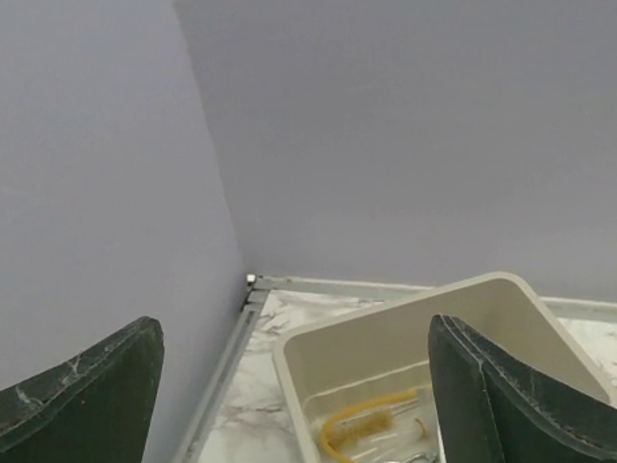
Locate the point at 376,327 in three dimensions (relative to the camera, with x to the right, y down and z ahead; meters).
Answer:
(0.076, 0.107, 0.631)

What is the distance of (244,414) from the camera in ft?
2.33

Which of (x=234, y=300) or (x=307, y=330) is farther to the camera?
(x=234, y=300)

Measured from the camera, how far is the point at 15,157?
453 mm

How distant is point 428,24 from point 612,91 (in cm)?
20.9

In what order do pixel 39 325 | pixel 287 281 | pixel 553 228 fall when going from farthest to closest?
pixel 287 281, pixel 553 228, pixel 39 325

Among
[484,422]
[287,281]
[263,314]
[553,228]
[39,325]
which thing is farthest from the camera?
[287,281]

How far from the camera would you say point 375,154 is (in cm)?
73.4

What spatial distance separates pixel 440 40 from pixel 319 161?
0.22 metres

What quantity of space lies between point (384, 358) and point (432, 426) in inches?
3.90

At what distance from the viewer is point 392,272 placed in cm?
85.2

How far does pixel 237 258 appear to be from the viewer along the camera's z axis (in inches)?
35.03

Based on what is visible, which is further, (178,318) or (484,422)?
(178,318)

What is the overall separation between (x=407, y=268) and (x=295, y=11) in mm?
388

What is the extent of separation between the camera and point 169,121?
2.218ft

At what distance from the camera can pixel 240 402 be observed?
2.378 feet

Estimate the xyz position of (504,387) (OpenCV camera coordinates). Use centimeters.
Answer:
(3.2, 2.6, 9.2)

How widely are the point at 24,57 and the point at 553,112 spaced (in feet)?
1.73

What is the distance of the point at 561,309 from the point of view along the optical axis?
782 millimetres

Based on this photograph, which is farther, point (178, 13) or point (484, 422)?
point (178, 13)

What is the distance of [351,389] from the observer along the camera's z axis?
66.1cm

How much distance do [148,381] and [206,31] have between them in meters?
0.62

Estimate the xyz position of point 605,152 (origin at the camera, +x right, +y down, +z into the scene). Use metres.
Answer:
(0.342, -0.091, 0.652)
